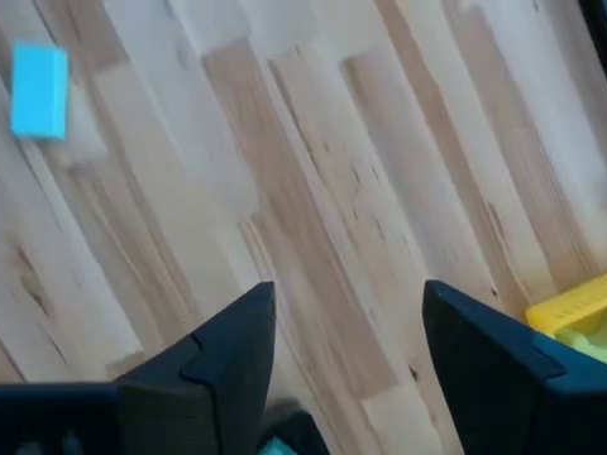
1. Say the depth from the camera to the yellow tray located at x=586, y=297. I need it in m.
0.294 m.
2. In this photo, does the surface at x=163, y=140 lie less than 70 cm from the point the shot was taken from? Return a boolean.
True
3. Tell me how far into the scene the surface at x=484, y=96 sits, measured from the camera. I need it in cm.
About 30.9 cm.
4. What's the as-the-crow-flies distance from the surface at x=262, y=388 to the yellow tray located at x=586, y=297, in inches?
Close to 11.8 in.
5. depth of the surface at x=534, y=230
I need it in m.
It's roughly 0.319 m from the lens.
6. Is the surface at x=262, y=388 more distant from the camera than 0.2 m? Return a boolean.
False
